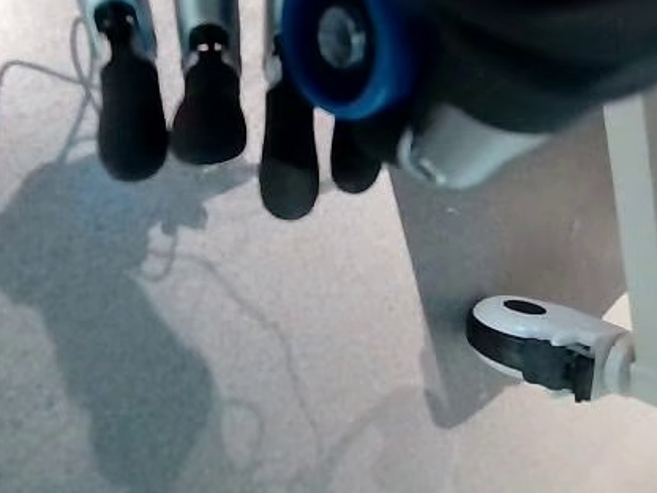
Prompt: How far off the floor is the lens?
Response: 41.7 centimetres.

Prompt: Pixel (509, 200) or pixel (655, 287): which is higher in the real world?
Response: Pixel (655, 287).

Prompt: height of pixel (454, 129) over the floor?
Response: 35.9 centimetres.

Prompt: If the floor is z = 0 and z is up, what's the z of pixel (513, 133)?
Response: 36.5 centimetres.

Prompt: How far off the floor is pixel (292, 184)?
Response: 31.2 centimetres.

